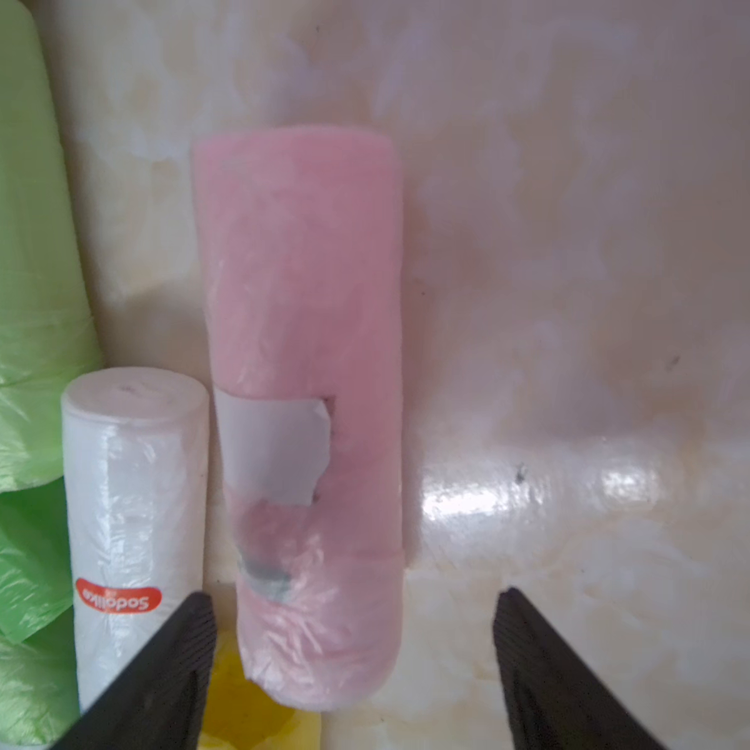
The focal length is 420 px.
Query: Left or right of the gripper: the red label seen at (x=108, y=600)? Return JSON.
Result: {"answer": "left"}
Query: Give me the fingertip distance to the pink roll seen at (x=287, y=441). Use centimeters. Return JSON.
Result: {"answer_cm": 4}
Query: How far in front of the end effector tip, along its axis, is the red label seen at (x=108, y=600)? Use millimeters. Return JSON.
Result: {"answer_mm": 29}
